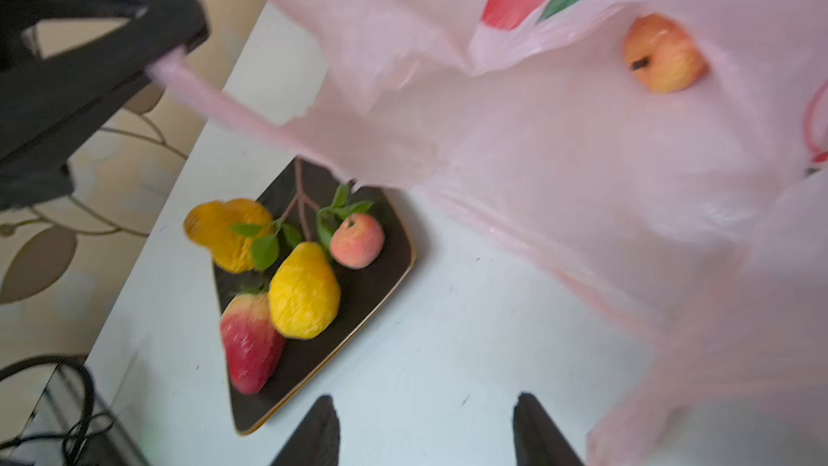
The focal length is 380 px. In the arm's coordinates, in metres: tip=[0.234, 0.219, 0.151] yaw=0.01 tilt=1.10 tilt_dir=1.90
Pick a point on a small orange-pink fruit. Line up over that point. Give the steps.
Small orange-pink fruit: pixel (664, 53)
Spot straight below the gripper: (562, 427)
Error right in the image ≈ 0.096 m
Error up in the image ≈ 0.162 m
Image right, in the arm's axes = (cos(yaw), sin(yaw)) = (cos(0.01), sin(0.01)) = (1.000, 0.010)
Image up, in the arm's axes = (-sin(yaw), cos(yaw)) = (-0.010, 1.000)
Move = error right × image right + error up × image up = 0.096 × (1.000, 0.010) + 0.162 × (-0.010, 1.000) = (0.094, 0.163) m
New position = tip + move = (0.234, 0.219) + (0.094, 0.163) = (0.328, 0.382) m
Distance to move = √(0.094² + 0.163²) = 0.188 m
Lined up already (within 0.02 m)? 0.188 ≥ 0.02, so no
